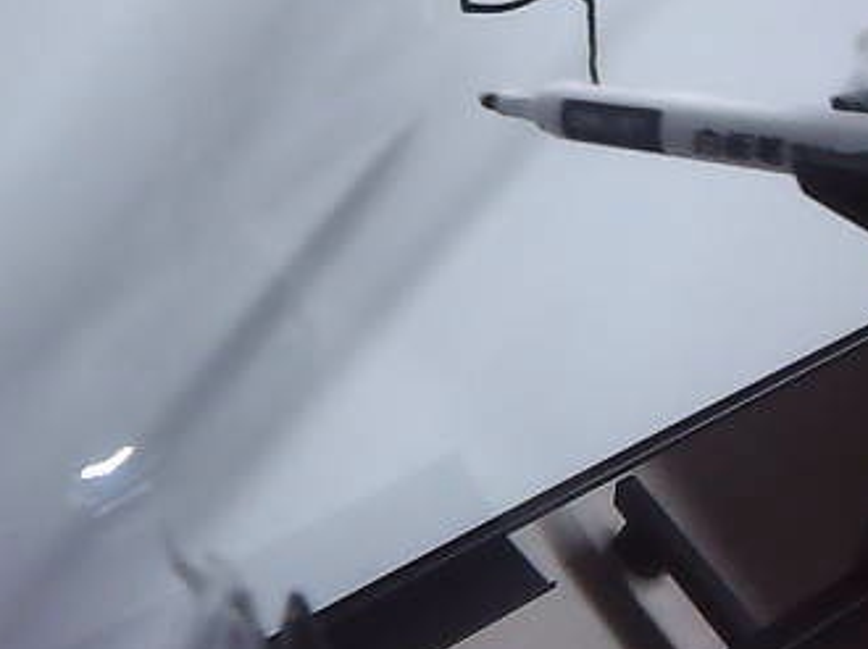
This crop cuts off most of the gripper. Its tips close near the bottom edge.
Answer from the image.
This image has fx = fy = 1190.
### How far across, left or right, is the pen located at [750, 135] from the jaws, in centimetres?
9.0cm to the right.

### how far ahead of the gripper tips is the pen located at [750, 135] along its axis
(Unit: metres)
0.170m.

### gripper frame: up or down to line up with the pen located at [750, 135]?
Down.

